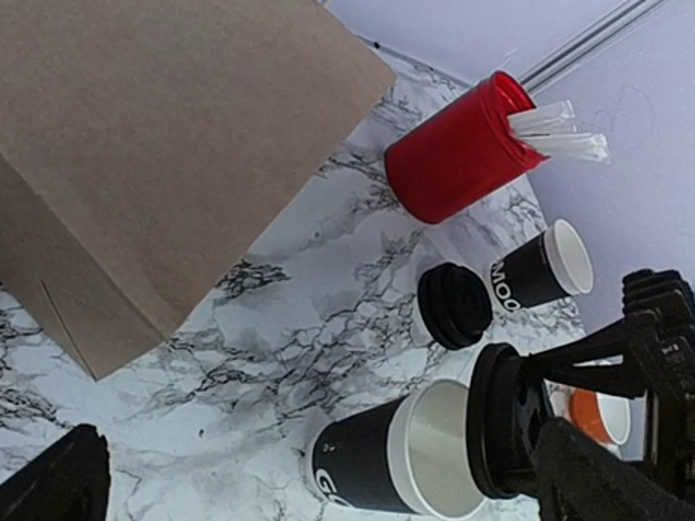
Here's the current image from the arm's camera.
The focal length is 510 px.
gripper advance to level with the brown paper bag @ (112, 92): 6 in
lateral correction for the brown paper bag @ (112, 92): left
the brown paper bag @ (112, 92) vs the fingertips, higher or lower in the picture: higher
